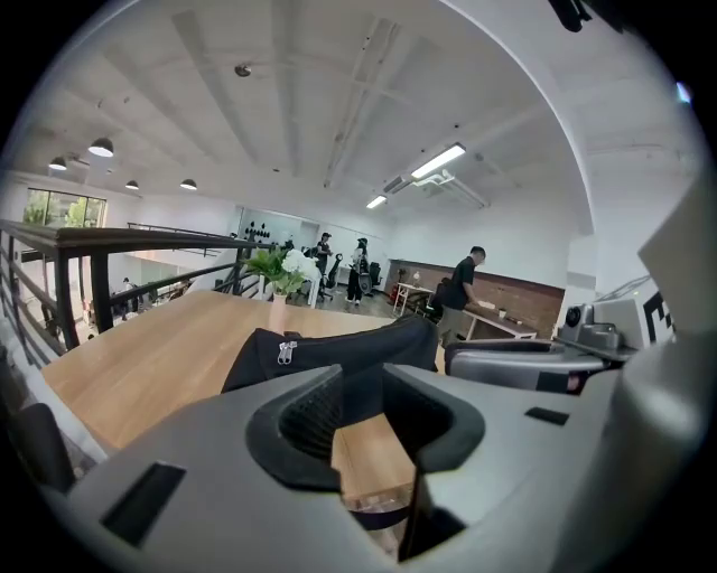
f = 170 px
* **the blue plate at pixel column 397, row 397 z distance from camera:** not found
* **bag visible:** true
